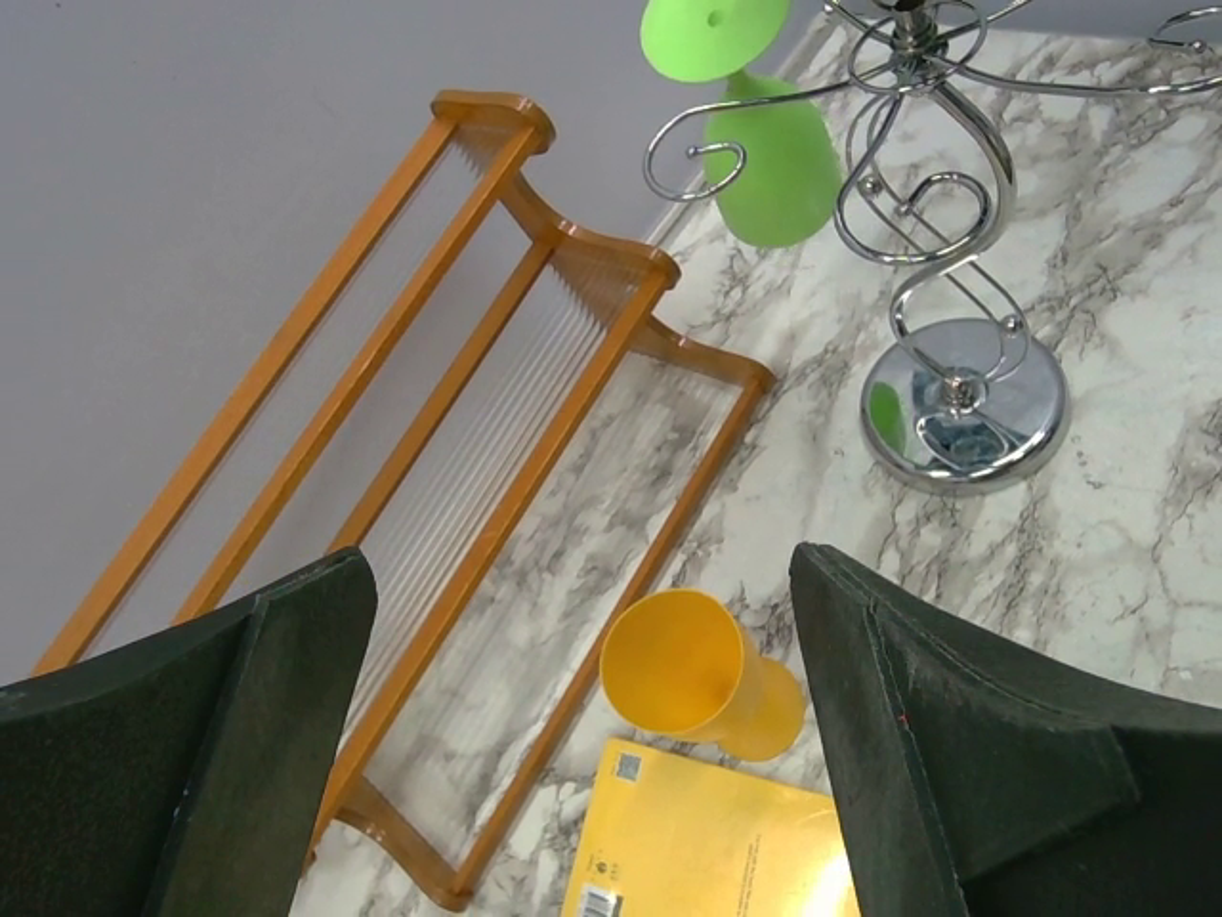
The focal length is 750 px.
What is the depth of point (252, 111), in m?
0.51
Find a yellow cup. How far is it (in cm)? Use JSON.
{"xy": [684, 673], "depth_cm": 48.5}
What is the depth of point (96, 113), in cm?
45.3
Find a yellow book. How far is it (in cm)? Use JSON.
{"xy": [684, 835], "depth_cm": 51.7}
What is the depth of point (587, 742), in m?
0.59
